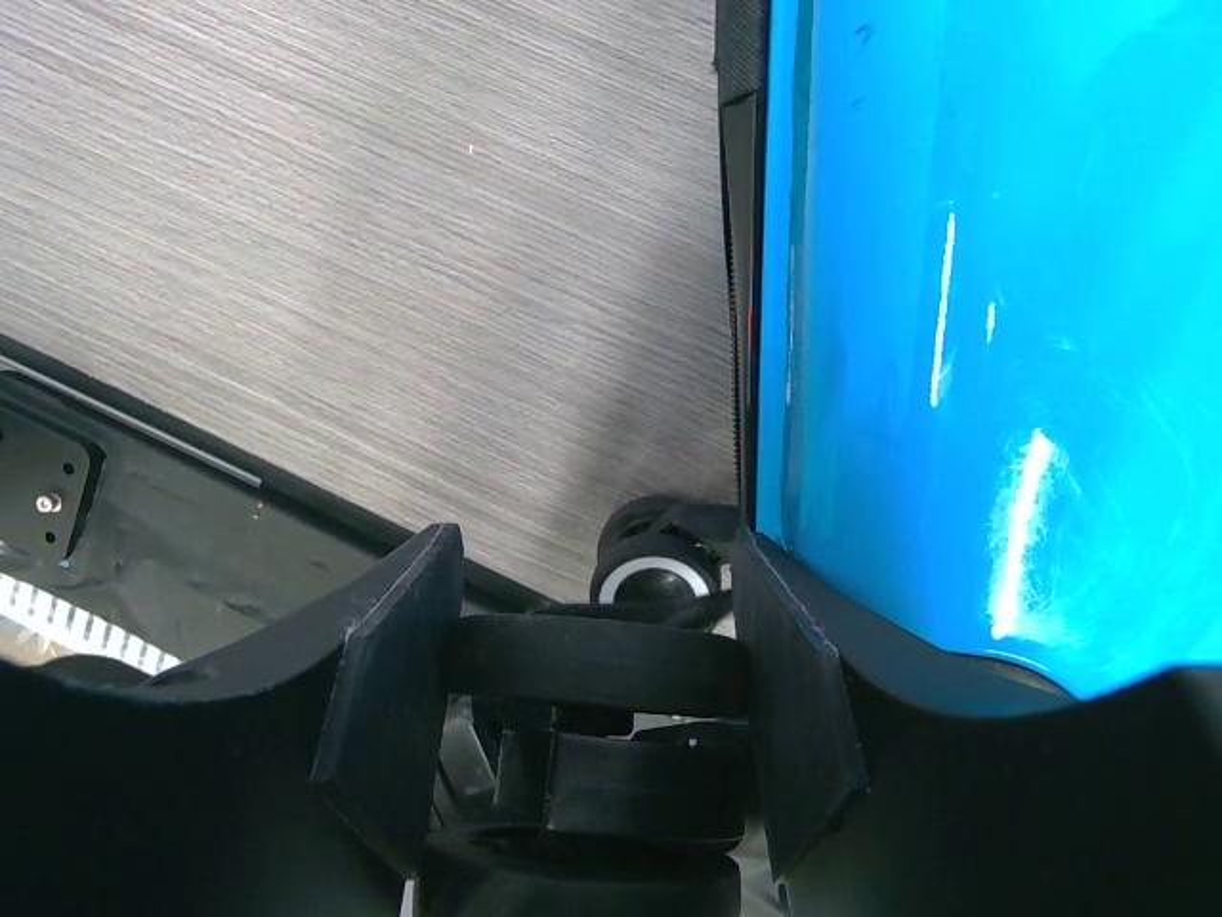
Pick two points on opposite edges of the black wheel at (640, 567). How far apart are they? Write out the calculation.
Actual size ≈ 4.9 cm
Opposite edges: (598, 567), (718, 567)
Size in pixels = 718 − 598 = 120 px
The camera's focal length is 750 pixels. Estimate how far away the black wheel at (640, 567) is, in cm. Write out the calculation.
Distance from the camera = focal length × actual size ÷ size in pixels = 750 × 4.9 ÷ 120 = 30.6 cm
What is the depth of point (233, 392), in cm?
36.0
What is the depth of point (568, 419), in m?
0.342
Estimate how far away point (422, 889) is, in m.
0.110
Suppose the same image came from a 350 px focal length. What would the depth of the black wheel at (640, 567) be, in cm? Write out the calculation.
Distance from the camera = focal length × actual size ÷ size in pixels = 350 × 4.9 ÷ 120 = 14.3 cm
